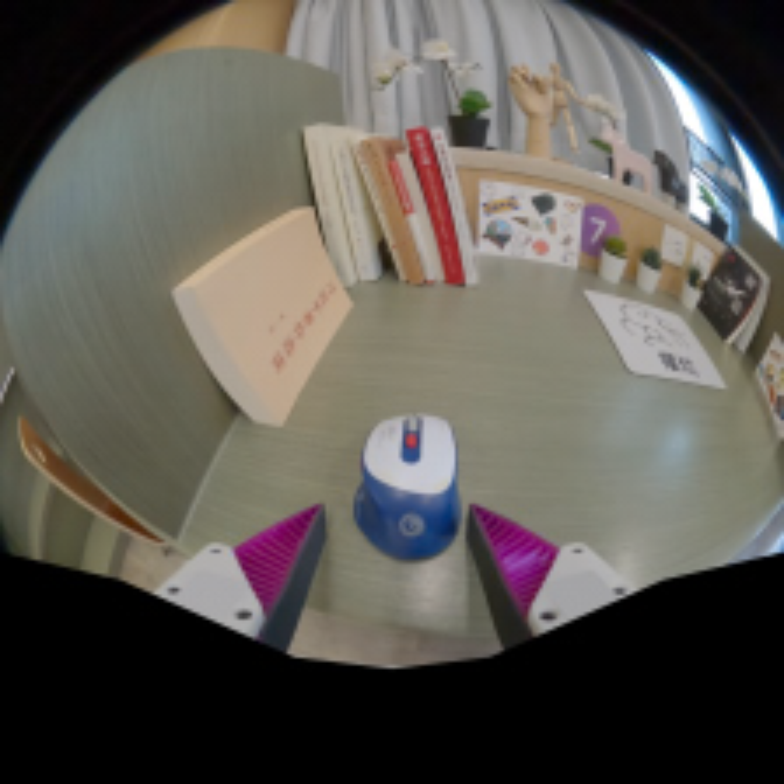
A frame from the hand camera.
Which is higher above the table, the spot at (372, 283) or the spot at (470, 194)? the spot at (470, 194)
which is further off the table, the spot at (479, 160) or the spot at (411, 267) the spot at (479, 160)
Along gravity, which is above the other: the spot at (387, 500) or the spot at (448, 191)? the spot at (448, 191)
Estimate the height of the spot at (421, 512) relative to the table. 3.4 cm
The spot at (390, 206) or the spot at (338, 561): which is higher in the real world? the spot at (390, 206)
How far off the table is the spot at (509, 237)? 4.0 cm
